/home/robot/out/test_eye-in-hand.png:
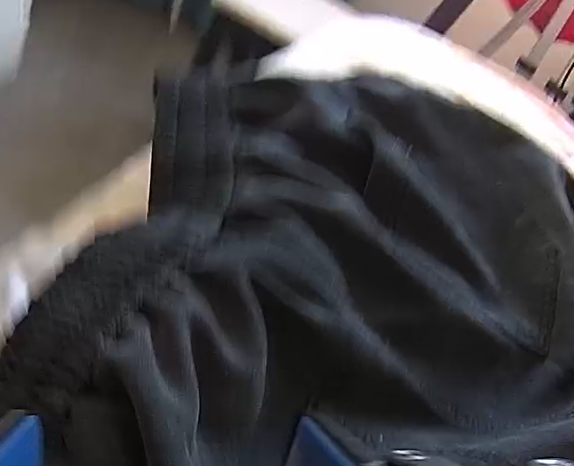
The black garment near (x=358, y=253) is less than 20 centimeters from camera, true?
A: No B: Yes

A

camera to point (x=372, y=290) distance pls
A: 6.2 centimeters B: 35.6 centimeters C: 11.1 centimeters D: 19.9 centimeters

B

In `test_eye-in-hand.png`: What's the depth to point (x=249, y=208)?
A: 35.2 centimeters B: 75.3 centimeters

A

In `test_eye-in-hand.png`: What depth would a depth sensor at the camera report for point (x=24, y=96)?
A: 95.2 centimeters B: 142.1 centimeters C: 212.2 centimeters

B

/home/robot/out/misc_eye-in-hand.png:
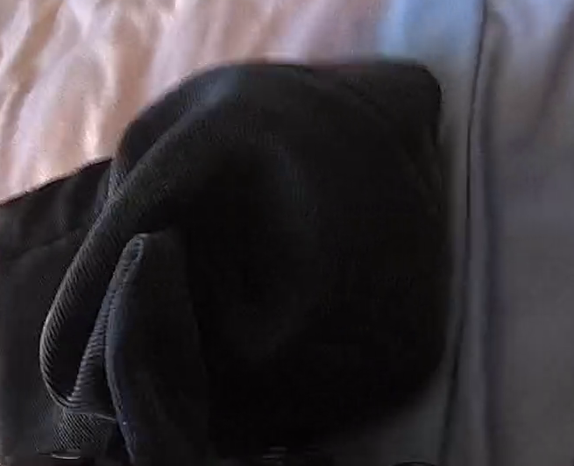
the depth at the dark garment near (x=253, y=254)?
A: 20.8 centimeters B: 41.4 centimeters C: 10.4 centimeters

C

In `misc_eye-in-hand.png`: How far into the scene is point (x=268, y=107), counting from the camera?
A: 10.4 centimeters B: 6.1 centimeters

A

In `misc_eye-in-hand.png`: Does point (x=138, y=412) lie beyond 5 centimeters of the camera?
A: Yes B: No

A

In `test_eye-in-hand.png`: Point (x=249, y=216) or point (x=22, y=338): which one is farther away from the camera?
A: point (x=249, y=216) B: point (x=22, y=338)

A

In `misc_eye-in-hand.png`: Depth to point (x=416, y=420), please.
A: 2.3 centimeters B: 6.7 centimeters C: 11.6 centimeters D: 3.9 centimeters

C

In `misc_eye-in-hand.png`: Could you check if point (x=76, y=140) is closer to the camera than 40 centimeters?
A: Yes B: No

A

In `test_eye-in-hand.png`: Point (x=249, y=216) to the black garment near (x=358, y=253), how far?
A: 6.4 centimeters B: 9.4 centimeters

A

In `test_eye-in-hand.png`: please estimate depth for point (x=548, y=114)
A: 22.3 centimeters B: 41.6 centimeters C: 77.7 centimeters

C

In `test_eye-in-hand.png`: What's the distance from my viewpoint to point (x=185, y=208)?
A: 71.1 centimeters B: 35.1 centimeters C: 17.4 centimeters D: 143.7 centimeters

B

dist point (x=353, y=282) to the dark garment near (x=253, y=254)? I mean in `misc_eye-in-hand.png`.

1.7 centimeters

